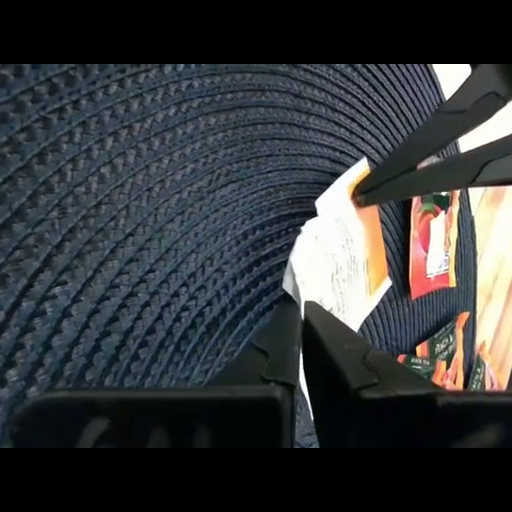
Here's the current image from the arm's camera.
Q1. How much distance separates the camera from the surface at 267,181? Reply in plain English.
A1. The surface at 267,181 is at a depth of 11.4 cm.

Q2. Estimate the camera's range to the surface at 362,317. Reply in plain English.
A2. Measured from the camera, the surface at 362,317 is 14.2 cm away.

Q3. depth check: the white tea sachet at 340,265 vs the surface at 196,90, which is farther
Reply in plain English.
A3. Measured from the camera, the farther of the white tea sachet at 340,265 and the surface at 196,90 is the white tea sachet at 340,265.

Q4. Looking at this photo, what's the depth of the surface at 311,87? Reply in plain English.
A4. From where the picture was taken, the surface at 311,87 is about 12.4 cm away.

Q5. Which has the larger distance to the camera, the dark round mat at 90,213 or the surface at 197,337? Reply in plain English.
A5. Of the two, the dark round mat at 90,213 and the surface at 197,337, the farther is the surface at 197,337.

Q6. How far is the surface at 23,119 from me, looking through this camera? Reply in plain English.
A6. The surface at 23,119 lies at roughly 7.1 cm from the camera.

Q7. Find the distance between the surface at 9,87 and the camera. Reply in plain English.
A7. The depth of the surface at 9,87 is 7.0 cm.

